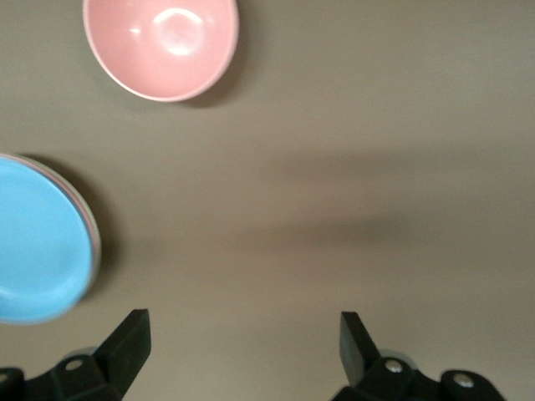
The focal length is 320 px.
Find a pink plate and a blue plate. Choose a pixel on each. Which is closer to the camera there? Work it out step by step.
Pink plate: at (165, 49), depth ≈ 34.1 cm
Blue plate: at (48, 234), depth ≈ 39.1 cm
Compare the depths: 34.1 < 39.1
Closer to the camera: pink plate
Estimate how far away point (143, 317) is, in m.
0.142
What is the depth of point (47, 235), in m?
0.392
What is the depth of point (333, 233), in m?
0.393
